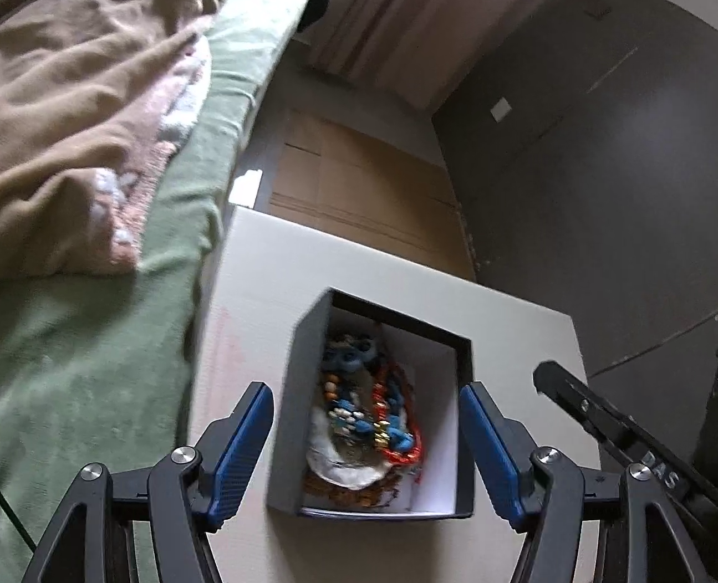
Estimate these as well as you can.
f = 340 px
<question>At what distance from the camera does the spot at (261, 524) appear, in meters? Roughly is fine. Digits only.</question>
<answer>0.15</answer>
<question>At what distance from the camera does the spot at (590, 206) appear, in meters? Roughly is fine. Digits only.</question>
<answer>0.73</answer>
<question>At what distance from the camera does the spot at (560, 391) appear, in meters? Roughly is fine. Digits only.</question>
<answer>0.16</answer>
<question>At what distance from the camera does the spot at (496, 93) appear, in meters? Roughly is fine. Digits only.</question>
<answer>1.14</answer>
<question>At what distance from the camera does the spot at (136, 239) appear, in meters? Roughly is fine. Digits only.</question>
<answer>0.19</answer>
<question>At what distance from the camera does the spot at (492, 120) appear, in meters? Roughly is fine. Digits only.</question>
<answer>1.14</answer>
